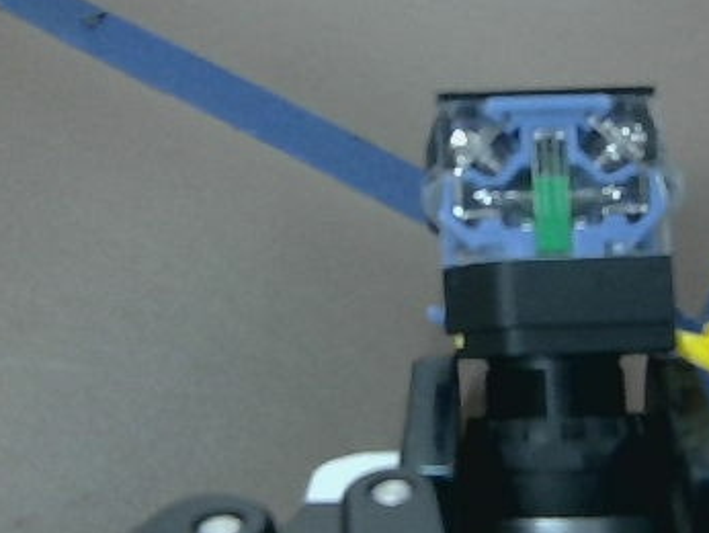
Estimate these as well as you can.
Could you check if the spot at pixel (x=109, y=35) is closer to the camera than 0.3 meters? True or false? True.
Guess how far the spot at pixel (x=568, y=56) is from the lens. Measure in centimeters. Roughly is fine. Roughly 19 centimeters from the viewpoint.
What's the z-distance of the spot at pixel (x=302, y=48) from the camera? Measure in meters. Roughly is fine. The depth is 0.19 meters.
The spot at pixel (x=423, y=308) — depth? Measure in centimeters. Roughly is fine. 18 centimeters, roughly.
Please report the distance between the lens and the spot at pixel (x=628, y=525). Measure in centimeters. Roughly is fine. I'd estimate 12 centimeters.
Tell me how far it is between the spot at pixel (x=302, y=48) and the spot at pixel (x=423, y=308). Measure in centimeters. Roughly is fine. 6 centimeters
